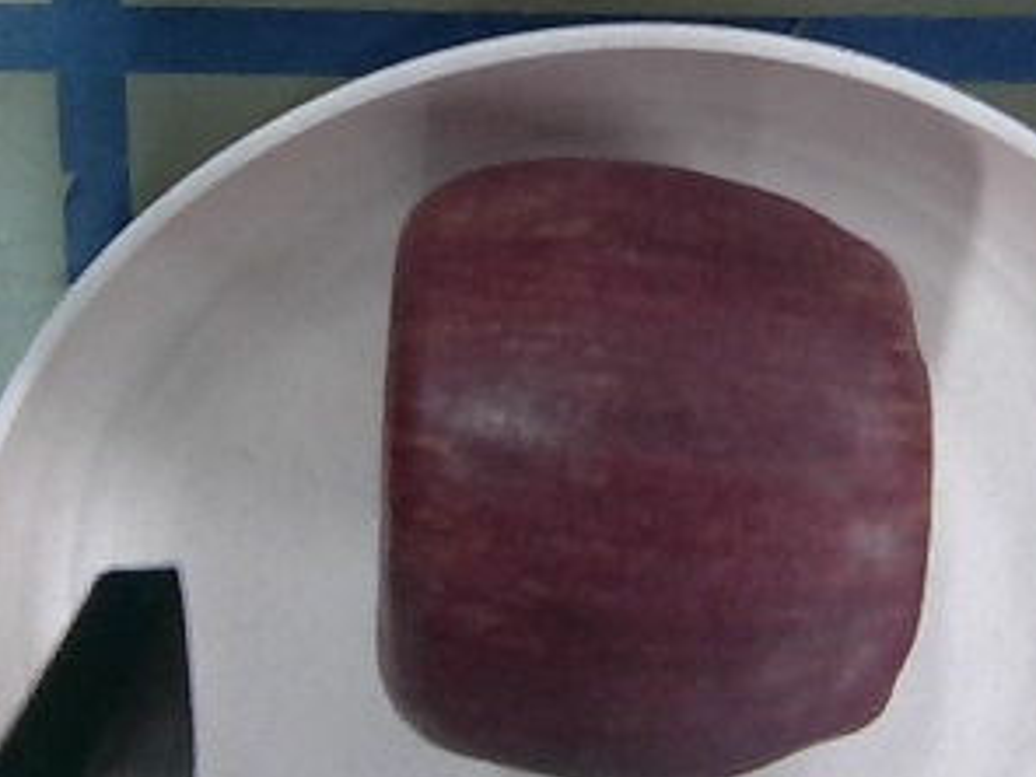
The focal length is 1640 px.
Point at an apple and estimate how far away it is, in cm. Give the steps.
Location: (656, 435)
Edges: (387, 464), (929, 481)
Size in pixels = √((929 - 387)² + (481 - 464)²) = 542 px
Physical size ≈ 5.9 cm
Depth = focal length · physical size / size in pixels = 1640 · 5.9 / 542 = 17.9 cm
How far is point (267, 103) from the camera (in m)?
0.238
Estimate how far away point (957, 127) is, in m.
0.214
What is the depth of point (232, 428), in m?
0.245
